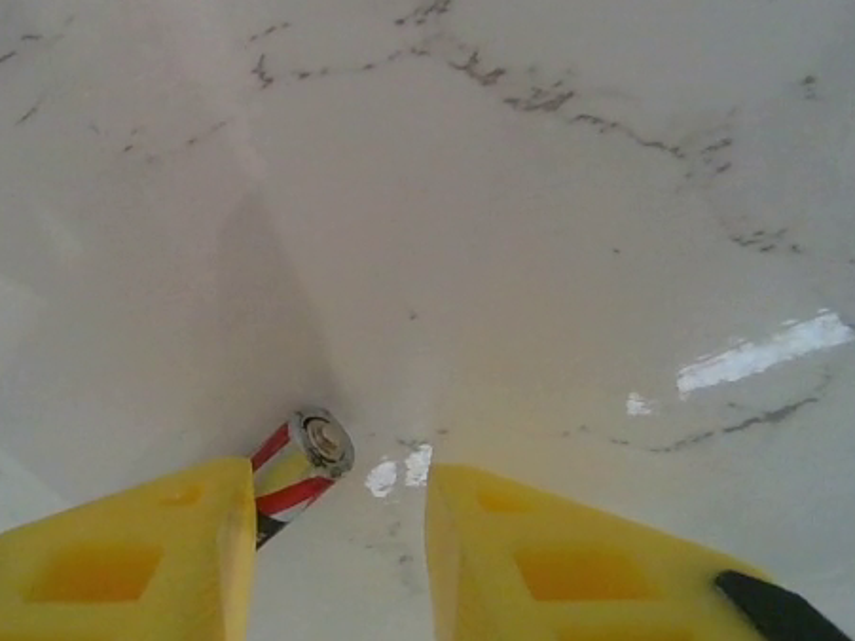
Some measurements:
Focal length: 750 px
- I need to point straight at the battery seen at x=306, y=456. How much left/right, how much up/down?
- Left: 0.004 m / up: 0.005 m
